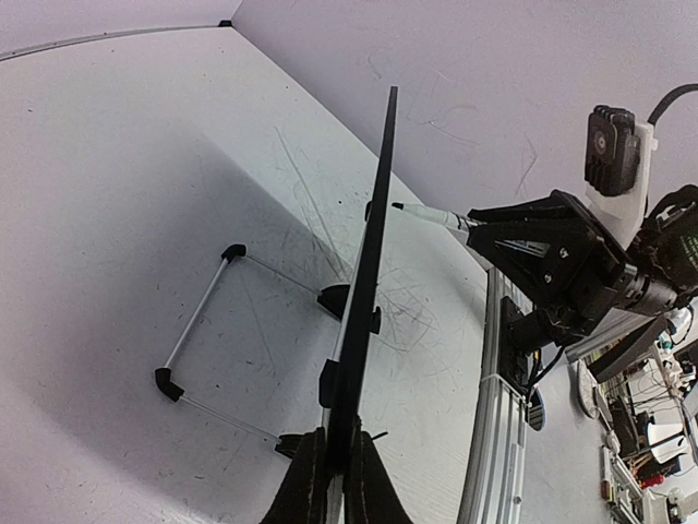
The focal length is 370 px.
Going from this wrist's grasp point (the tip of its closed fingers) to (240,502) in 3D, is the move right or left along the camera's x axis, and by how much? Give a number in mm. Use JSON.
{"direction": "left", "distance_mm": 69}

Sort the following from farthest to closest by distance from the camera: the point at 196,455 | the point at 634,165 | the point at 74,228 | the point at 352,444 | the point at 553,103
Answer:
the point at 553,103 > the point at 74,228 > the point at 196,455 > the point at 634,165 > the point at 352,444

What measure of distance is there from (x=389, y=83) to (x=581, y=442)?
0.810 m

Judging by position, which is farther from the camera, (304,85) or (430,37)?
(304,85)

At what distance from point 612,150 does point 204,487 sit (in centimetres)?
33.9

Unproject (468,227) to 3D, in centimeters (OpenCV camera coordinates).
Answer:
(8.3, -1.8, 23.1)

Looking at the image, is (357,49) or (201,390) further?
(357,49)

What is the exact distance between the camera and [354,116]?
0.661 m

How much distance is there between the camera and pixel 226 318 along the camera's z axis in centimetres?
29.4

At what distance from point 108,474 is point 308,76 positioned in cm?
68.3

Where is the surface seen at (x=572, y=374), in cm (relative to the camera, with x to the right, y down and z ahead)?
(55.0, 28.3, 73.0)

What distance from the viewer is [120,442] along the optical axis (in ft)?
0.618

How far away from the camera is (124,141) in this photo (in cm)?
31.9

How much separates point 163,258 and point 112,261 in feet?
0.145

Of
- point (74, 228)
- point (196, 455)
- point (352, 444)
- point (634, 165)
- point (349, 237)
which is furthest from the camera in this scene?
point (349, 237)

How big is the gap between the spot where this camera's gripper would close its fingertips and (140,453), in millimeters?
180

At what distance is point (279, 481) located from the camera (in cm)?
24.0

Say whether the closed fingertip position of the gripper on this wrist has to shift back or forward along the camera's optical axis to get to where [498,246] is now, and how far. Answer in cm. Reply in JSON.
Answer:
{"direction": "forward", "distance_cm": 13.8}

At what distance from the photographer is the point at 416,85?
597 mm

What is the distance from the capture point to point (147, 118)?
0.354 metres

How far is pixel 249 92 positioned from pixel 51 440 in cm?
50.6

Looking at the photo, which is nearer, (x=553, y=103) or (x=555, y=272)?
(x=555, y=272)

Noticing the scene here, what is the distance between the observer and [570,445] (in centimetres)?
55.0

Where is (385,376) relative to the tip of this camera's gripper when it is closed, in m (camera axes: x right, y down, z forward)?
(0.048, 0.074, 0.278)

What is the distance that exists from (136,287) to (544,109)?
635mm

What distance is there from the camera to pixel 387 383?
0.366 meters

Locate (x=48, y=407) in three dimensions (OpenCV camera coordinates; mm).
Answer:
(-182, 95, 169)
